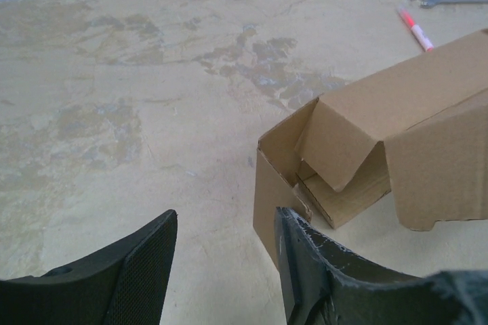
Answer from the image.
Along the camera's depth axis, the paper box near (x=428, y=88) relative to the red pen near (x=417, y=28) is closer.
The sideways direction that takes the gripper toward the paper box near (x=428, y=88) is right.
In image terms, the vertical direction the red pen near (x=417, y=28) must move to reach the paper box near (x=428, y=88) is down.
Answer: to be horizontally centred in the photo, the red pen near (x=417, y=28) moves left.
